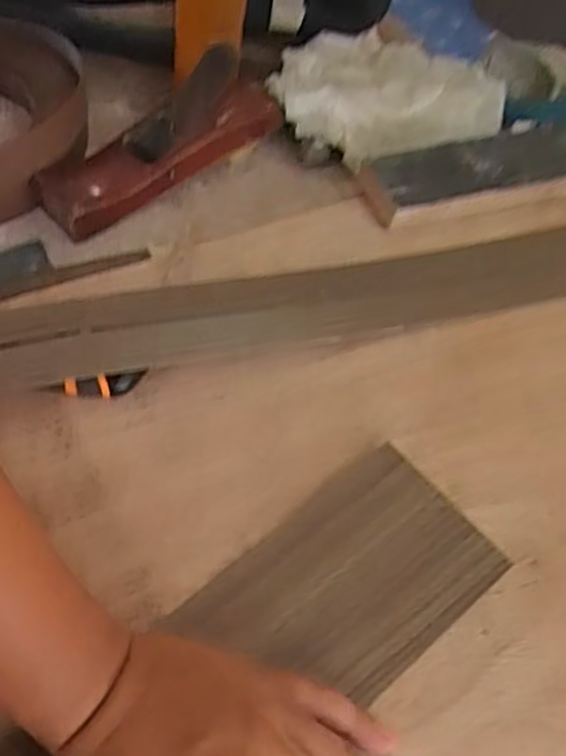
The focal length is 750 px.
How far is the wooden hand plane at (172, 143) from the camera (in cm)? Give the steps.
Endpoints: (56, 223), (255, 80)
Real size ≈ 17.3 cm
Size in the image = √((255 - 56)² + (223 - 80)²) = 245 px
Distance from the camera = focal length × real size / size in the image = 750 × 17.3 / 245 = 53.0 cm
